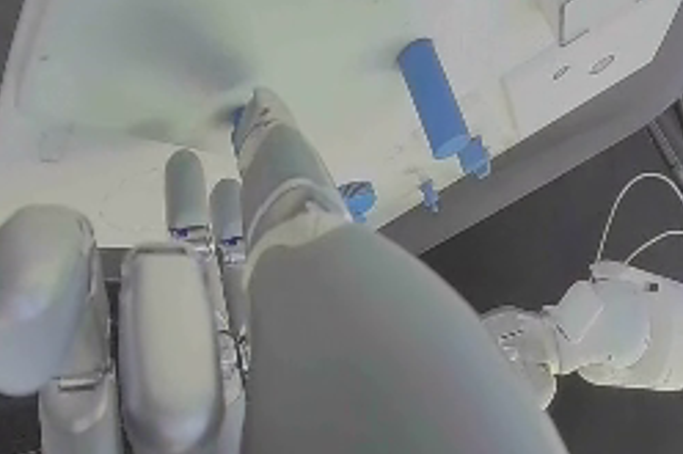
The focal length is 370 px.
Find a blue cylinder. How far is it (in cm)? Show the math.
Location: (433, 100)
Endpoints: (412, 41), (454, 152)
Size in pixels = √((454 - 412)² + (152 - 41)²) = 119 px
Physical size ≈ 4.1 cm
Distance = focal length × physical size / size in pixels = 370 × 4.1 / 119 = 12.7 cm
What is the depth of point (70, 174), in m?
0.14
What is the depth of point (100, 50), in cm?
8.9
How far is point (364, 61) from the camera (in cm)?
15.5
